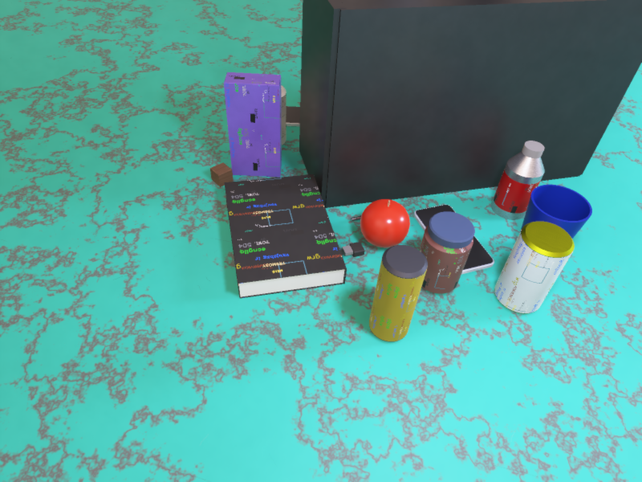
Q1. The box at [254, 123] is less than 1900 mm from camera, true?
A1. yes

Q2. Camera-to-block at [221, 174] range? [millimeters] Number only.
A2. 831

Q3. How do the surface at [554, 439] and the bottle at [518, 181] compare, which is closer to the camera?
A3. surface at [554, 439]

Q4. How far does the camera sit from the surface at [377, 130]? [millimeters] Number only.
A4. 737

